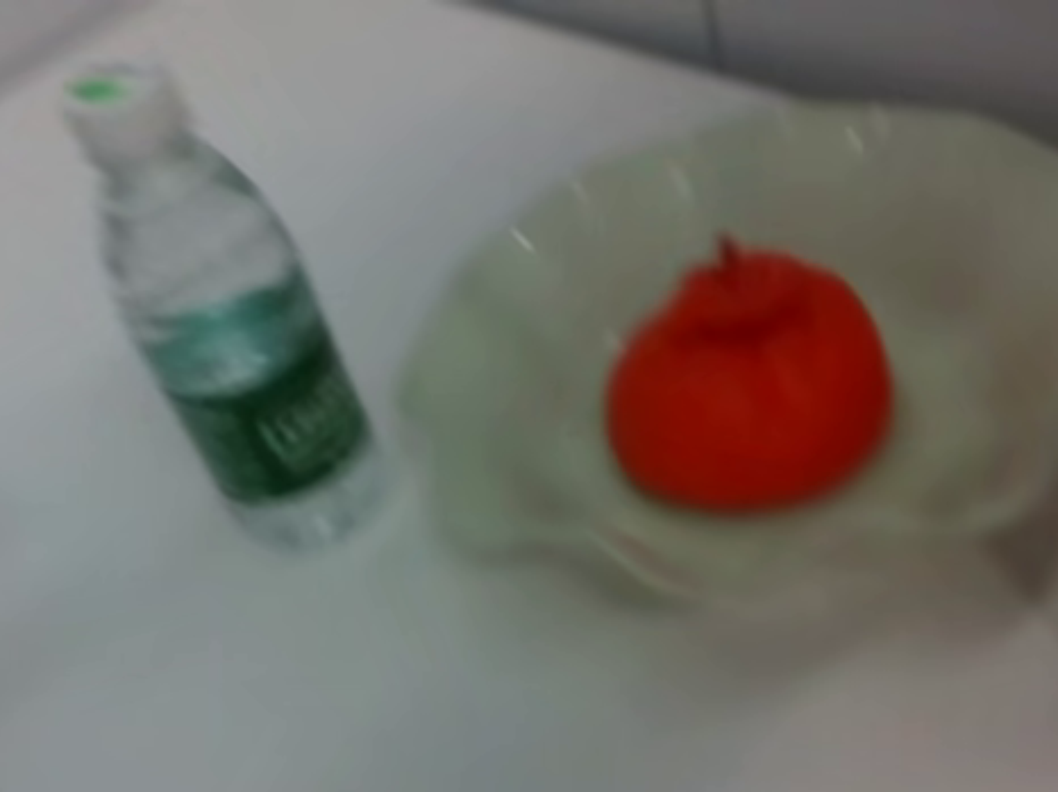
I'd like the distance from the camera to the cap. (Unit: cm) No need to be exact. Just the number.
38
I'd like the distance from the camera to the pale fruit plate. (Unit: cm) No need to be exact. Just the number.
46
I'd like the distance from the camera to the bottle. (Unit: cm) No need to be exact. Just the number.
42
